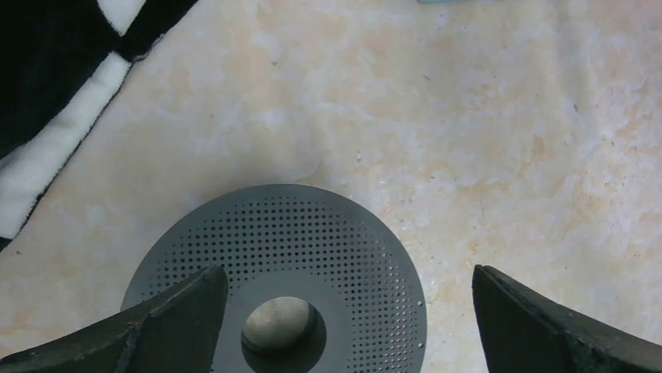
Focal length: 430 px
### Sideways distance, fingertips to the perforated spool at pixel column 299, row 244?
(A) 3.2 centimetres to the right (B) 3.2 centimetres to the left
B

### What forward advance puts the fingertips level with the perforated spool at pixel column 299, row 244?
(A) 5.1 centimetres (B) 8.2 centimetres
B

